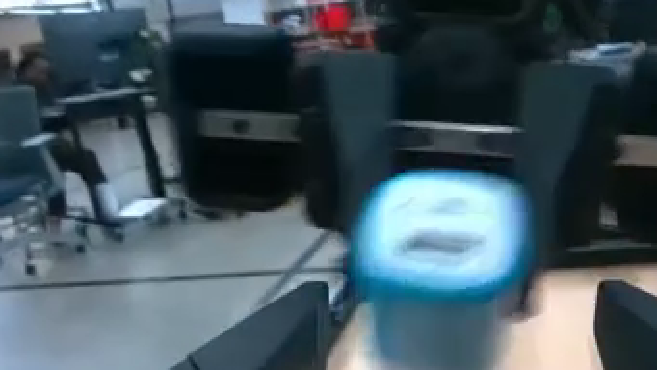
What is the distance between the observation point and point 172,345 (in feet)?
8.318

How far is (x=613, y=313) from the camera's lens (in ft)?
0.308

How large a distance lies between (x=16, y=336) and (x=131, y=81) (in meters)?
1.760

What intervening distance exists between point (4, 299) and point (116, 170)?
1.619 m

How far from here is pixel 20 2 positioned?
16.229ft

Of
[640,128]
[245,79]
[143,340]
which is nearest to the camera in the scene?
[640,128]

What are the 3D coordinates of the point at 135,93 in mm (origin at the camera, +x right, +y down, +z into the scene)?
(-1155, -557, 3999)

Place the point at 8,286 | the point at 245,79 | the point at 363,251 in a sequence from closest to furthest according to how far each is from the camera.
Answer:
1. the point at 363,251
2. the point at 245,79
3. the point at 8,286

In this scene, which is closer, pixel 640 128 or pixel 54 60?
pixel 640 128

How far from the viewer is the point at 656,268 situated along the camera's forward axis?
55.4 centimetres

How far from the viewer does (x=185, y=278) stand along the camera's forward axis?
3.246 meters

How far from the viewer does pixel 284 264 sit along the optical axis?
3158mm

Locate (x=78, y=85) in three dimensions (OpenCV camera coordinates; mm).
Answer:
(-1489, -596, 3990)

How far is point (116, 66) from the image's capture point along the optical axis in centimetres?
404.4

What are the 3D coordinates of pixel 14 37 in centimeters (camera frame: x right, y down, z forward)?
(-233.0, -110.5, 502.6)

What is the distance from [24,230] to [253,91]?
4276mm

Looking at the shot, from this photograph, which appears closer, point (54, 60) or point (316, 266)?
point (316, 266)

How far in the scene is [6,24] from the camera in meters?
5.004

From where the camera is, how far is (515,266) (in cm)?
10.9

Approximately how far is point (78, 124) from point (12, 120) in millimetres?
341

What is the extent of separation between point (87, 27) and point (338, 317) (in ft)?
12.556

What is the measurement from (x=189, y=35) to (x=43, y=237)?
4.224 meters

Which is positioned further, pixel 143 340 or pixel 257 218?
pixel 257 218
